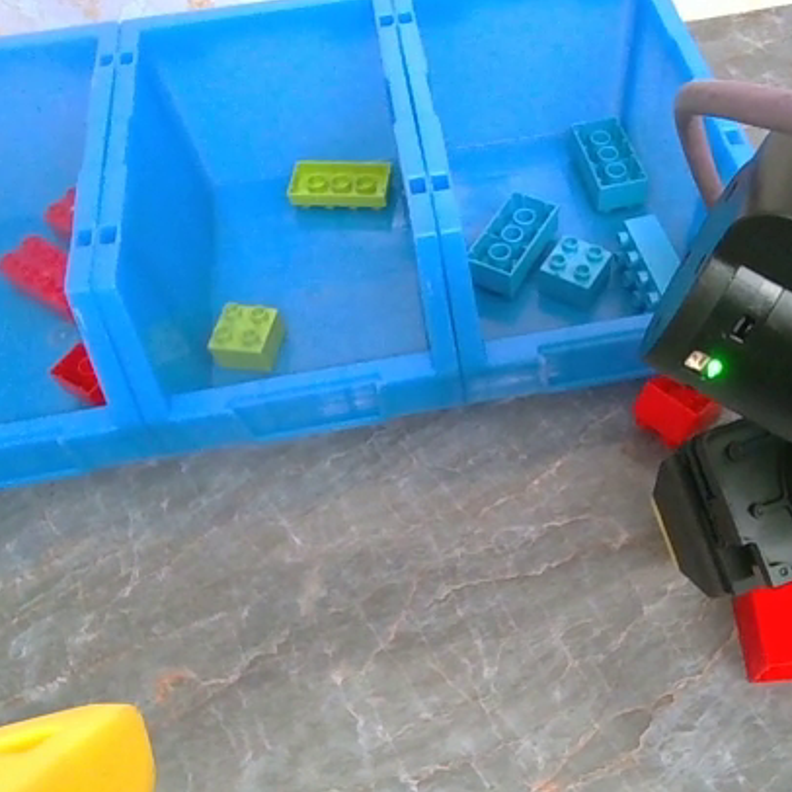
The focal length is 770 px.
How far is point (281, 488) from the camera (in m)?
0.406
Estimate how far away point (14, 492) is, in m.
0.410
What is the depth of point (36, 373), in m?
0.444
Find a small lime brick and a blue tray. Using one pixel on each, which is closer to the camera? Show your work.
Small lime brick: at (248, 334), depth ~ 42.7 cm
Blue tray: at (517, 65), depth ~ 48.1 cm
Compare the depths: 42.7 < 48.1
Closer: small lime brick
